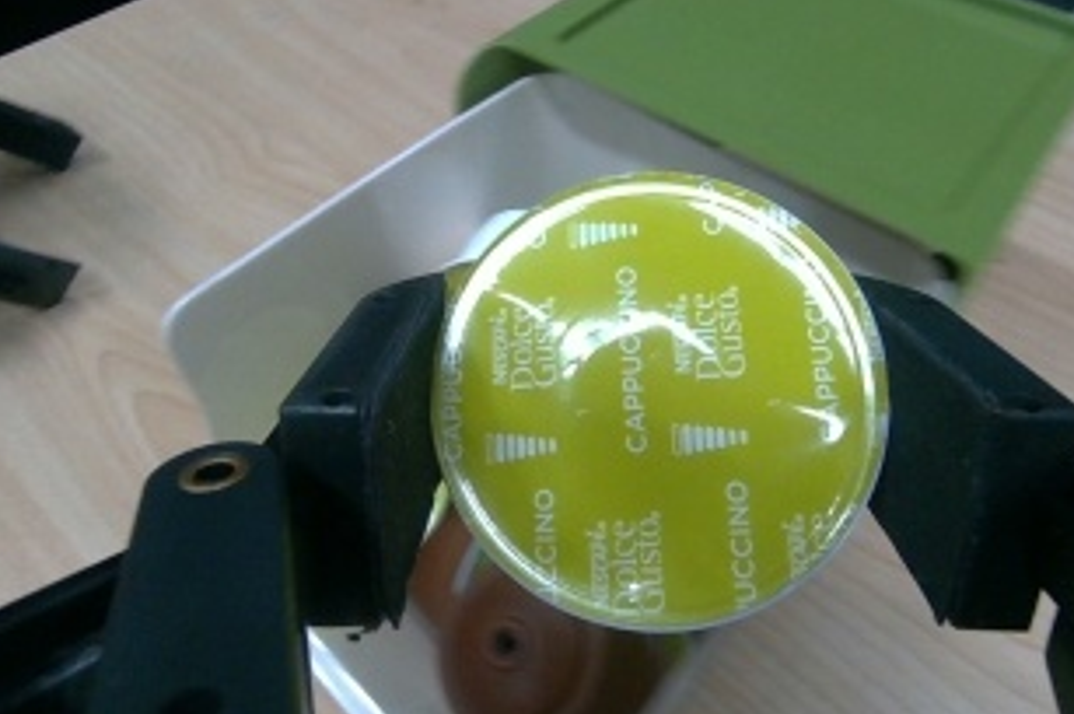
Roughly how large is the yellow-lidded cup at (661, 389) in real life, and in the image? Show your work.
True span ≈ 5.0 cm
Edges: (661, 173), (661, 628)
Apparent span = 628 - 173 = 455 px
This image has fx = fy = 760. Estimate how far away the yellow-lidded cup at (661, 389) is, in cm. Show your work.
Depth = focal length × true span / apparent span = 760 × 5.0 / 455 = 8.4 cm
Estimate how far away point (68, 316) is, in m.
0.317
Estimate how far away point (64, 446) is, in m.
0.278
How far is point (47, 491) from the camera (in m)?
0.266
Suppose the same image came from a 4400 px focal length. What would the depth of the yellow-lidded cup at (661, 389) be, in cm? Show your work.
Depth = focal length × true span / apparent span = 4400 × 5.0 / 455 = 48.4 cm
